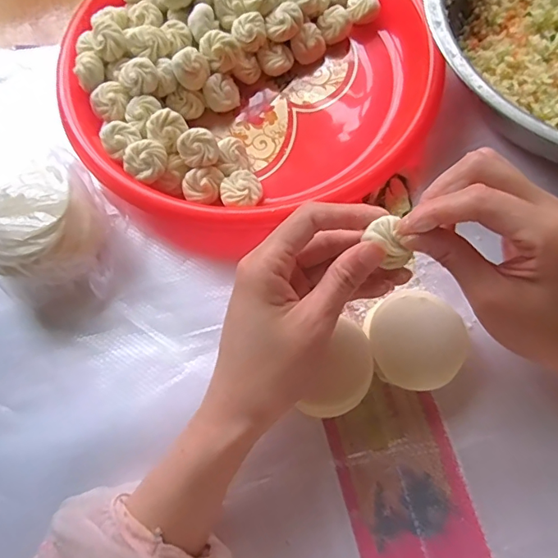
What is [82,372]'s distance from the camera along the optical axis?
0.339 m

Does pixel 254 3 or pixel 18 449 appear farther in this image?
pixel 254 3

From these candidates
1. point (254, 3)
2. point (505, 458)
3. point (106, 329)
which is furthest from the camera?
point (254, 3)

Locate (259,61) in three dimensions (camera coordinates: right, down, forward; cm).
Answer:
(-1.6, -18.3, 40.1)

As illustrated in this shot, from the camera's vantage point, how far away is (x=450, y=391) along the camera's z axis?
12.43 inches

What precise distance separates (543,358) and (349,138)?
0.216 meters

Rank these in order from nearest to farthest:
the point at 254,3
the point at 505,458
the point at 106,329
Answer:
the point at 505,458
the point at 106,329
the point at 254,3

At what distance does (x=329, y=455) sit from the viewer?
0.311 m

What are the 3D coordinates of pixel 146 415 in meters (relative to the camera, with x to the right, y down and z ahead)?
(-0.085, 0.088, 0.317)

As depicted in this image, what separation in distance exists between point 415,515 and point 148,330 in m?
0.210

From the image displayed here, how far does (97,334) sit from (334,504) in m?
0.196

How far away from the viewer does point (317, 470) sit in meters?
0.308

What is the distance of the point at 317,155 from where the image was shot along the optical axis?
0.383 metres

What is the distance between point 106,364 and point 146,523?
0.413ft

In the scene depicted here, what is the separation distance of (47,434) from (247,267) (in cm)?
18.4

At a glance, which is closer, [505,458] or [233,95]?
[505,458]

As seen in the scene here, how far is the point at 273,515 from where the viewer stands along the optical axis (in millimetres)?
299

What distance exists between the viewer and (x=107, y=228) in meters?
0.357

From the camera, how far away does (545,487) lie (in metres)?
0.302

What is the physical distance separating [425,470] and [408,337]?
0.083 metres

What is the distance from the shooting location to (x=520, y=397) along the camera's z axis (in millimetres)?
313

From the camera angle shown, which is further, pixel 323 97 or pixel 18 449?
pixel 323 97

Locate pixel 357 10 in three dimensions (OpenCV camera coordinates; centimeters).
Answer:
(6.7, -23.0, 40.7)
